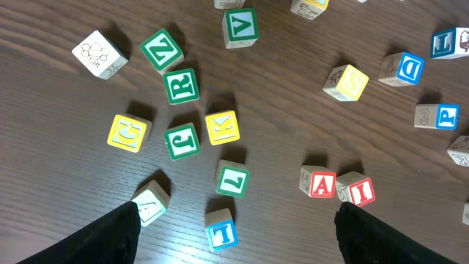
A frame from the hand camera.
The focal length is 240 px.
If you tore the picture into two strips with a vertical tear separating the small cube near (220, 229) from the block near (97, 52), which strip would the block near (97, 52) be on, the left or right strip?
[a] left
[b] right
[a] left

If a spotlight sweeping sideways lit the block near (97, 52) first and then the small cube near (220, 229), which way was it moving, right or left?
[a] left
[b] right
[b] right

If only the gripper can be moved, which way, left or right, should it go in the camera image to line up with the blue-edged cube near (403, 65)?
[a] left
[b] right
[b] right

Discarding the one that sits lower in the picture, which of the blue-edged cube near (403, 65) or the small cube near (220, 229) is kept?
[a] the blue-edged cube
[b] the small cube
[a] the blue-edged cube

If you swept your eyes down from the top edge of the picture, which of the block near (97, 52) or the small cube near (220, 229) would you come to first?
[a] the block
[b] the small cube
[a] the block

